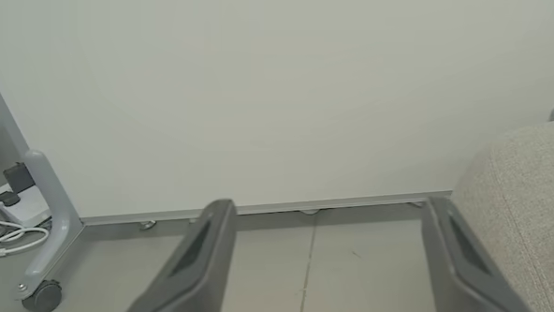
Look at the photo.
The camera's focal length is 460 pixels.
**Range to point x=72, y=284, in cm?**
It's about 93.1 cm away.

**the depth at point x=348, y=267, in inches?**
Approximately 32.7 in.

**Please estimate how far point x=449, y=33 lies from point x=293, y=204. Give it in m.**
My estimate is 0.426 m.

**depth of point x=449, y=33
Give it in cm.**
It's 69.1 cm away.

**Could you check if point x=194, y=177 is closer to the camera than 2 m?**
Yes

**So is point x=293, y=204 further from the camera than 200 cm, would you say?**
No

